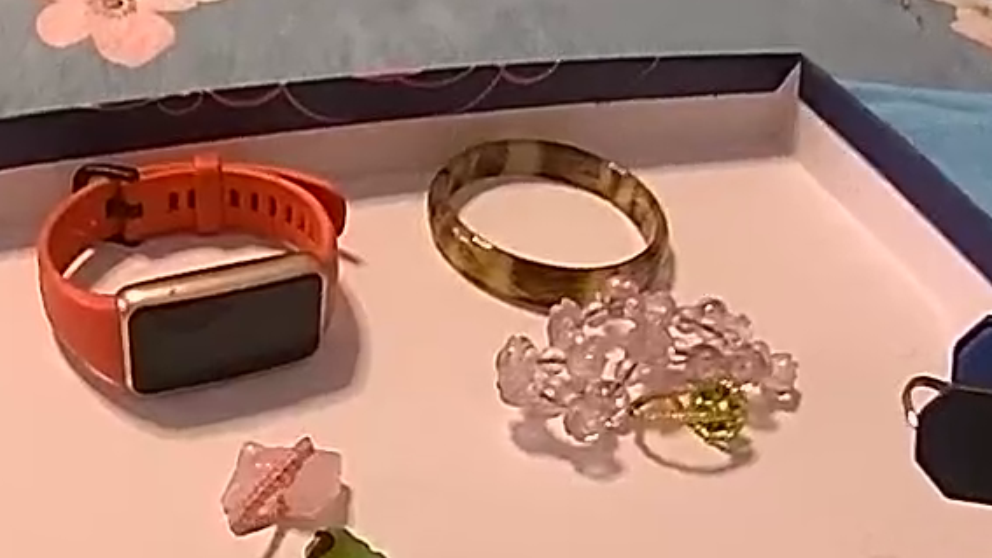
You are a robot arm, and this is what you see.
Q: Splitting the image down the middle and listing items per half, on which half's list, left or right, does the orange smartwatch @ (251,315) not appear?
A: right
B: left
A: A
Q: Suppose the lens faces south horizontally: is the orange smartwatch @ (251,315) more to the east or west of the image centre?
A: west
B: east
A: B
